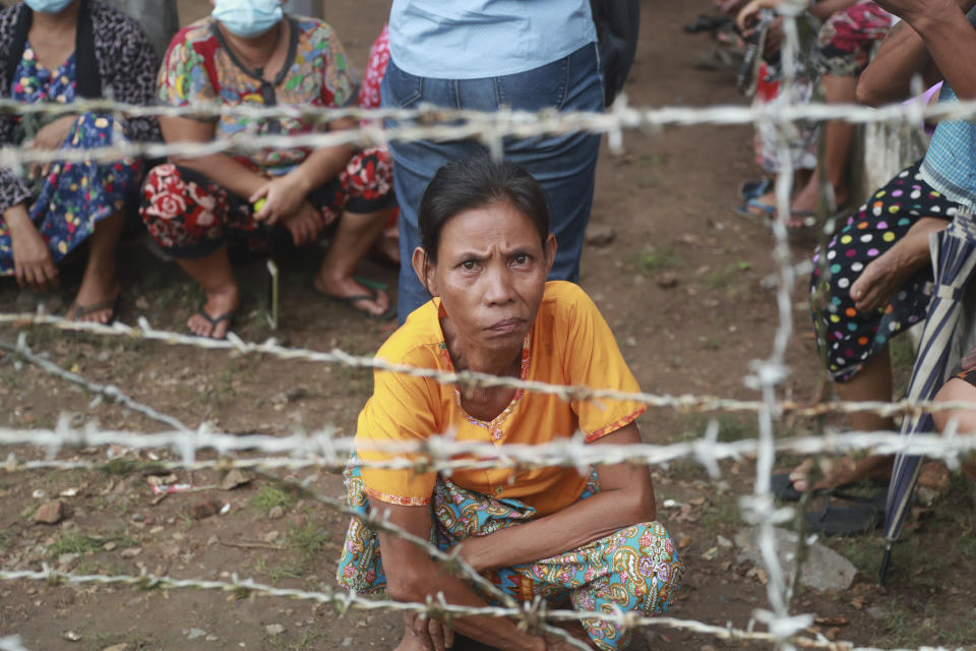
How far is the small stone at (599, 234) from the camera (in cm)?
471.5
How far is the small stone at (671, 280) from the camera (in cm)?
437.9
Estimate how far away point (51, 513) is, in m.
2.932
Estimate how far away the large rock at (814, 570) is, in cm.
273.8
